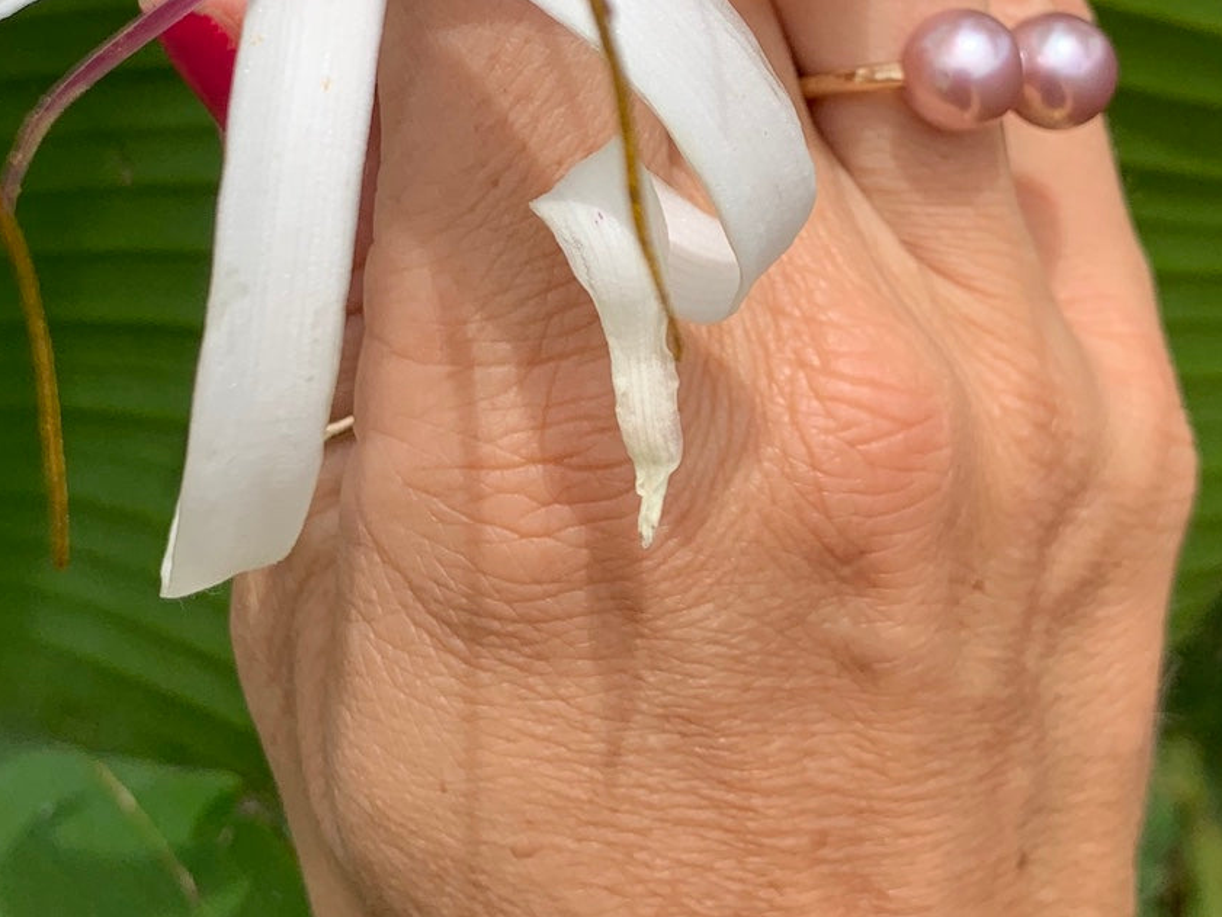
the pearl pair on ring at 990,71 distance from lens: 8.5in
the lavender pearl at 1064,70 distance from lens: 8.5in
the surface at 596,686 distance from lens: 8.1in
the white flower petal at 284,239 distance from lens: 6.7in
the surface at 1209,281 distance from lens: 11.0in
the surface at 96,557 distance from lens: 11.3in
